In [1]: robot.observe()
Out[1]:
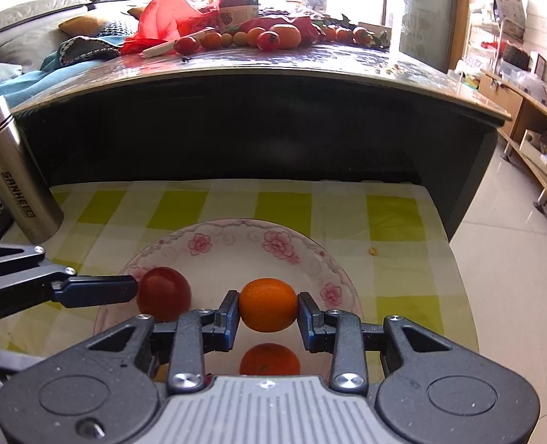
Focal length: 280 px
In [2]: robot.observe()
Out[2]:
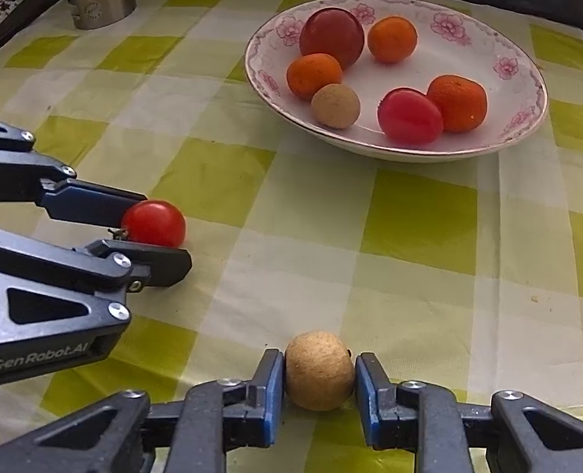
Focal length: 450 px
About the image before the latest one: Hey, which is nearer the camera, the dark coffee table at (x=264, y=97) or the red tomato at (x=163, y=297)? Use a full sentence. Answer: In the depth comparison of the dark coffee table at (x=264, y=97) and the red tomato at (x=163, y=297), the closer one is the red tomato.
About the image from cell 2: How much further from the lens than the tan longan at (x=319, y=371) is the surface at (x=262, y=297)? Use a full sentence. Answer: Relative to the tan longan at (x=319, y=371), the surface at (x=262, y=297) is further back by 6.1 cm.
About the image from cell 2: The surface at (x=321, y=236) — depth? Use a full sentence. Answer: The estimated depth of the surface at (x=321, y=236) from the camera is 21.0 cm.
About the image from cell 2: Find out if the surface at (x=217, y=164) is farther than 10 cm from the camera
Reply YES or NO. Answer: YES.
